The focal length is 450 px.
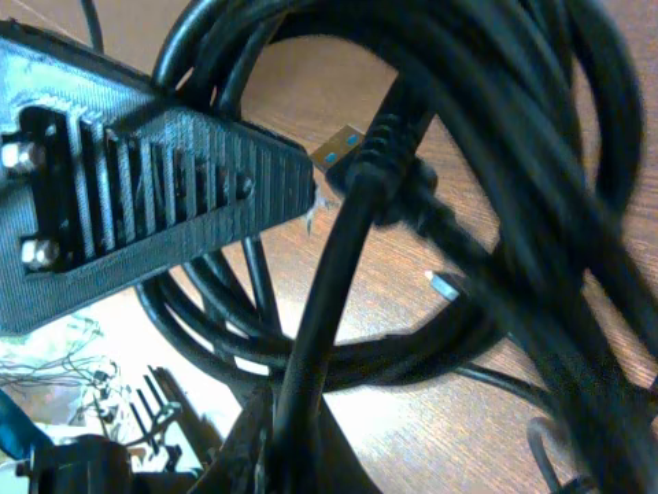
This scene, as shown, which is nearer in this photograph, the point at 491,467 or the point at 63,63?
the point at 63,63

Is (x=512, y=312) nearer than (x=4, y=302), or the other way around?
(x=512, y=312)

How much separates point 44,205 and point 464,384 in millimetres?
275

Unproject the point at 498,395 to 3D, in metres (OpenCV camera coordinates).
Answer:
(0.104, 0.092, 0.283)

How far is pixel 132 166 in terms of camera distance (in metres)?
0.095

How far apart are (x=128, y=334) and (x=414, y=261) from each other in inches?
18.26

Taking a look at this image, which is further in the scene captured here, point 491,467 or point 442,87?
point 491,467

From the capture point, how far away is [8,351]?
2.064 meters

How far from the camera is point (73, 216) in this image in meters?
0.095

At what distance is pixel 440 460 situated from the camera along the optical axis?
292mm

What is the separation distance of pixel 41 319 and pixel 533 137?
0.347ft

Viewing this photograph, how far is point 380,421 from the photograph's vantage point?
0.328m

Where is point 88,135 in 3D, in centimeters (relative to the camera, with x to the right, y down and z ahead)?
(-5.1, -2.4, 8.9)

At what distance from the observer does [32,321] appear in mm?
95

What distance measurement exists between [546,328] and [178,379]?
0.504 meters

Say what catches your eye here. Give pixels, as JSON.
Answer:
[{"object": "blue-tipped USB plug", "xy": [339, 144]}]

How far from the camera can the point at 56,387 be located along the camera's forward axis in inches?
83.12

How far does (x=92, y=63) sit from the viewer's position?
0.088m
